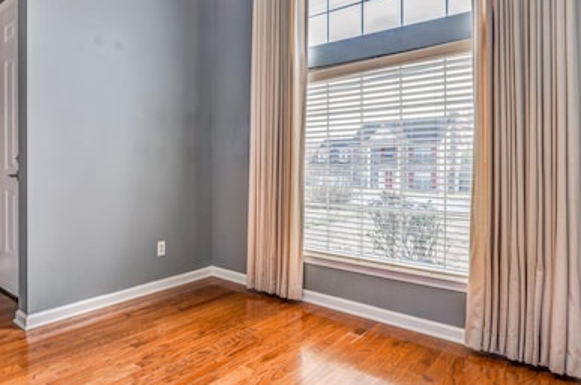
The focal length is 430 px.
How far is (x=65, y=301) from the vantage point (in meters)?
2.91

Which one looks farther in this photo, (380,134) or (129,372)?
(380,134)

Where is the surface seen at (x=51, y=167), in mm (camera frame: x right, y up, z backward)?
(-1652, 170, -2781)

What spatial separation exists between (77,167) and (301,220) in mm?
1722

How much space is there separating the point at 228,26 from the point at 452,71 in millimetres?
1976

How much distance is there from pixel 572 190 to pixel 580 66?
0.62 meters

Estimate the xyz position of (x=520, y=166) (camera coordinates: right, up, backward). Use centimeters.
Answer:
(121, 15, -254)

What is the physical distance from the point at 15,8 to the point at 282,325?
3108 millimetres

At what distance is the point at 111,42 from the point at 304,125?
5.26ft

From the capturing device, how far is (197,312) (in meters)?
3.19

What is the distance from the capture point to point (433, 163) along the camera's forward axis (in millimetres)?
2947

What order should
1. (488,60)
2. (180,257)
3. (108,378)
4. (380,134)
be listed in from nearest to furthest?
(108,378) < (488,60) < (380,134) < (180,257)

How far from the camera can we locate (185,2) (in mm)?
3673

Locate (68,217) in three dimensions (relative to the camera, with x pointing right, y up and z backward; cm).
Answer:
(-159, -18, -291)

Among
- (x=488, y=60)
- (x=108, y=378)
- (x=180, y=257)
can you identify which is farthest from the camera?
(x=180, y=257)

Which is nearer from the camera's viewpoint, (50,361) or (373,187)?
(50,361)

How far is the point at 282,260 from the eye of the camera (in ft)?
11.4

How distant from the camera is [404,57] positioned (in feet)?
9.83

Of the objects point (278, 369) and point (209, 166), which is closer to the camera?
point (278, 369)

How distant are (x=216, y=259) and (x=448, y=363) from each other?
7.07 ft

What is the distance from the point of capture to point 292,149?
3.38m

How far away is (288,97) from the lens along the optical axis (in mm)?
3364

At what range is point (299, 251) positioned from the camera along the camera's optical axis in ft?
11.3
